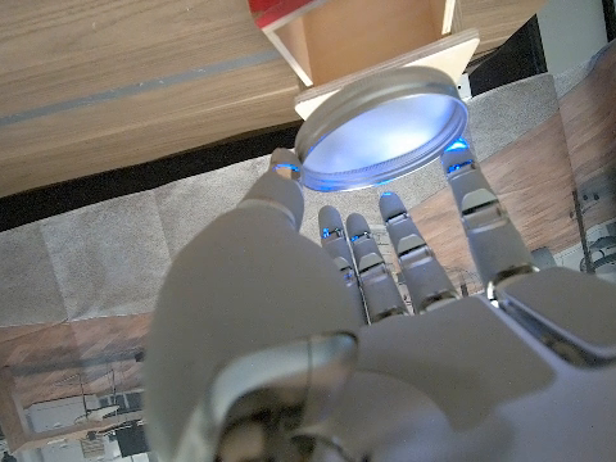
lens-to-open wooden drawer seen at [374, 31] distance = 25.2 centimetres
depth at the surface at [520, 57] = 56.9 centimetres
dist the open wooden drawer seen at [374, 31] to the surface at [159, 184] = 51.1 centimetres
depth of the surface at [598, 257] = 60.1 centimetres
the surface at [159, 184] camera depth = 60.4 centimetres
Euclidean distance the surface at [68, 266] to the surface at [534, 51] = 101.2 centimetres
distance the surface at [598, 257] to the surface at [42, 343] = 118.9 centimetres
